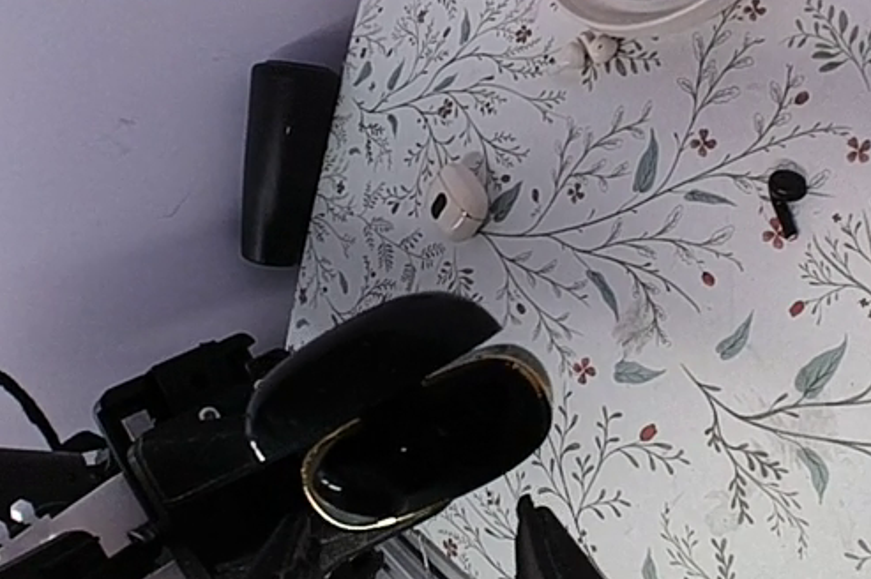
### Could you tell me the width of the black cylinder?
3 inches.

